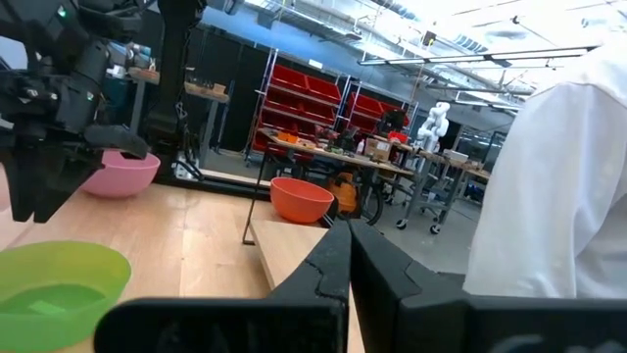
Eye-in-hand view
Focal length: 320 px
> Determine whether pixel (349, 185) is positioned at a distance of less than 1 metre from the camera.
No.
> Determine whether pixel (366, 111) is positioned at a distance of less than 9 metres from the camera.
Yes.
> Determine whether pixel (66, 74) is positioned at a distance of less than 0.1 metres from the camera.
No.
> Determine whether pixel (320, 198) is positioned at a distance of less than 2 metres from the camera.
Yes.
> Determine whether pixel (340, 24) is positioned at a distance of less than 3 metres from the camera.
No.
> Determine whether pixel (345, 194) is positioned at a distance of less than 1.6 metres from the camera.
No.
